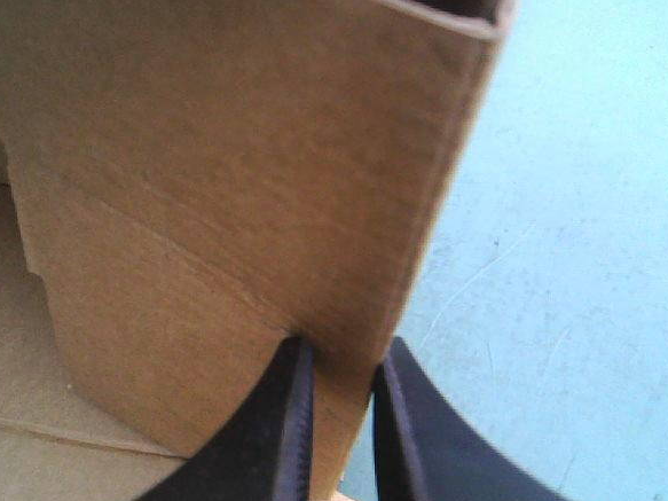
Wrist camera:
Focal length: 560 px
- Measure the straight-line distance from pixel (440, 399) to pixel (536, 200). Answer in centimeters. Leave out the unit.
= 21.9
- Camera distance of pixel (665, 397)? Answer in centimeters. Leave out the unit.
= 24.2
- Where along the depth axis is pixel (536, 200), counting from the camera? Answer in centimeters. Leave out the unit.
= 28.9
- Check whether pixel (582, 86) lies at a greater depth than pixel (127, 224).
= yep
- If you stretched a string from pixel (127, 224) straight to pixel (188, 404), how long would it be? Answer in centimeters. Leave out the unit.
= 6.9
- Which is nearer to us in this shot, pixel (188, 404) or pixel (134, 439)?
= pixel (188, 404)
- How far is pixel (440, 399) from me, looking through this camera? Answer in centimeters. Leave out the unit.
= 9.4
- I need the actual distance from pixel (582, 86) to pixel (665, 397), not the on-screen one. Answer in centimeters. Leave out the unit.
= 18.4
